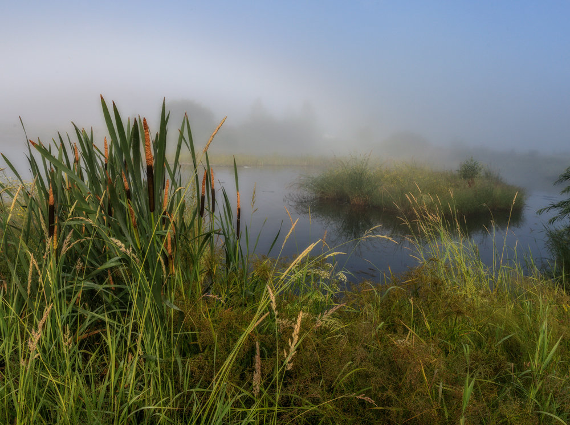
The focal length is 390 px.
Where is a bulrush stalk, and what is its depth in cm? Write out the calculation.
Location: (149, 167)
Endpoints: (145, 118), (153, 211)
Size in pixels = √((153 − 145)² + (211 − 118)²) = 93 px
Actual size ≈ 32.0 cm
Depth = focal length × actual size ÷ size in pixels = 390 × 32.0 ÷ 93 = 134.2 cm
